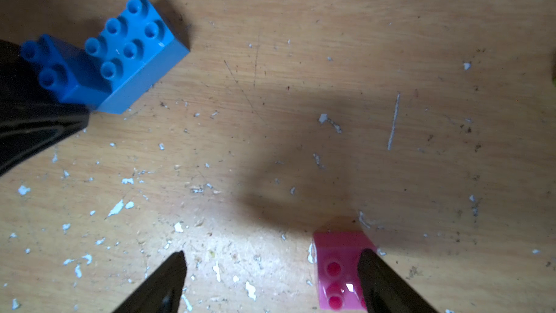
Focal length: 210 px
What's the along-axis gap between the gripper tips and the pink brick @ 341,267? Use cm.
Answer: ~0.5 centimeters
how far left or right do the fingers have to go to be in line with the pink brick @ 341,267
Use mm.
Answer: Right by 38 millimeters
